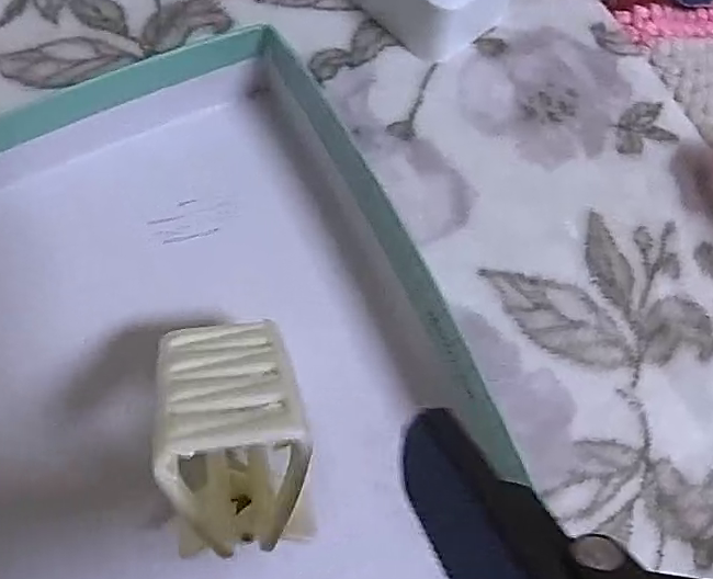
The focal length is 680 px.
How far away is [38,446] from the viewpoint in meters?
0.170

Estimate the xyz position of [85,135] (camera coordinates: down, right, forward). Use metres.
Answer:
(-0.049, -0.085, 0.198)

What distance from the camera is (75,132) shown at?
19.5 cm

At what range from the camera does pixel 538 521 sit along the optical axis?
8.5 centimetres

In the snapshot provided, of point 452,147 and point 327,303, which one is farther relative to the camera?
point 452,147

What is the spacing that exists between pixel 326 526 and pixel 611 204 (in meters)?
0.142

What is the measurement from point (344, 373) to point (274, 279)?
1.37 inches

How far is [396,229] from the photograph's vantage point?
181mm

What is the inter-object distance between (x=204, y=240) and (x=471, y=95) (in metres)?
0.109

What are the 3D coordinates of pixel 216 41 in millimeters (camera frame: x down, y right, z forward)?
(-76, -40, 193)

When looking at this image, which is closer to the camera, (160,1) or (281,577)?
(281,577)

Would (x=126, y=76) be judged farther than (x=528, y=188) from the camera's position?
No

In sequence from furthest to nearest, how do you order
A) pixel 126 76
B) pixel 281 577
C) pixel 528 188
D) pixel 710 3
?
pixel 710 3
pixel 528 188
pixel 126 76
pixel 281 577

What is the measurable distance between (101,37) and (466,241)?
0.152m

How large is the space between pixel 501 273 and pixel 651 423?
7.0cm

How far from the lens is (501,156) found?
0.743 ft

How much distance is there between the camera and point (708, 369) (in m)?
0.208

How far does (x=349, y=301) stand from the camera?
0.650 feet

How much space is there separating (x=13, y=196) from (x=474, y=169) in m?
0.153

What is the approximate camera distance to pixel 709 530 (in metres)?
0.189

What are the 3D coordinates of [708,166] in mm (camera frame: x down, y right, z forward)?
(-43, 142, 239)

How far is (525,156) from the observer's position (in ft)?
0.747

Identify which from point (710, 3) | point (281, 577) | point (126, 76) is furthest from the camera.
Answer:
point (710, 3)
